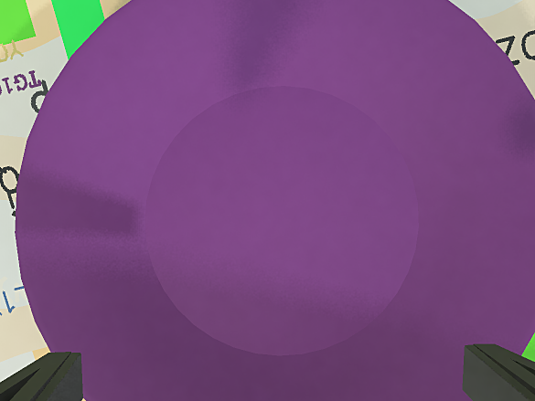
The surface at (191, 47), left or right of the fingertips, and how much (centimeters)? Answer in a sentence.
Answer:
I need to move sideways to line up with the surface at (191, 47), and the move is 2.3 centimeters to the left.
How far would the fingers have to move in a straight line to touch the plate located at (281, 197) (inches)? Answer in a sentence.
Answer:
Right now, the plate located at (281, 197) is 3.1 inches from the gripper tips.
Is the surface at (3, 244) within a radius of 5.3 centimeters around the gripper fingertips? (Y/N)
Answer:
N.
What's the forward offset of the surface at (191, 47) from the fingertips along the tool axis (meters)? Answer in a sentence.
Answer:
The surface at (191, 47) lies ahead of the gripper tips, along the gripper axis, by 0.065 meters.
